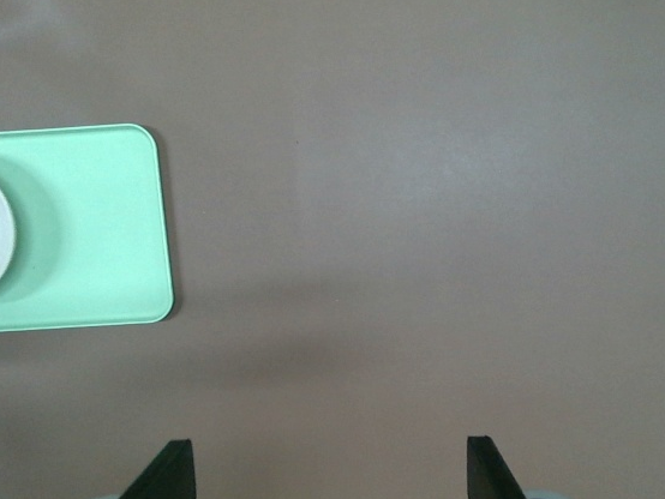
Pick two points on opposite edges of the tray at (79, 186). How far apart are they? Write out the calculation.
Physical span ~ 26.6 cm
Edge pixels: (62, 129), (75, 325)
Apparent span = sqrt((75 - 62)**2 + (325 - 129)**2) = 196 px
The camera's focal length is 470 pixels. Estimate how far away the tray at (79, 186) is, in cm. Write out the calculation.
Depth = focal length * physical span / apparent span = 470 * 26.6 / 196 = 63.8 cm
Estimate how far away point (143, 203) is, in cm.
61.7
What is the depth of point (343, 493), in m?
0.67
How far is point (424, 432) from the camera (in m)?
0.66
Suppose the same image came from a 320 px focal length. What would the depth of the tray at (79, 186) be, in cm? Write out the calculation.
Depth = focal length * physical span / apparent span = 320 * 26.6 / 196 = 43.4 cm
